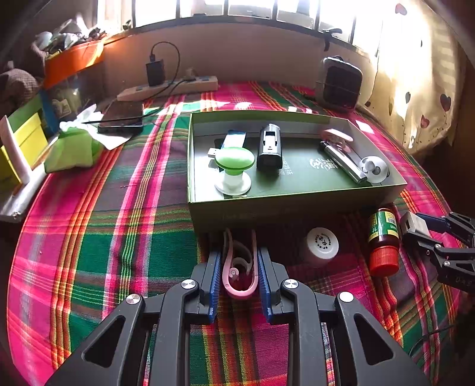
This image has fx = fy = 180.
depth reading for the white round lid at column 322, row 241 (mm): 119
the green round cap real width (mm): 32
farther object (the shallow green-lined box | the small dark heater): small dark heater
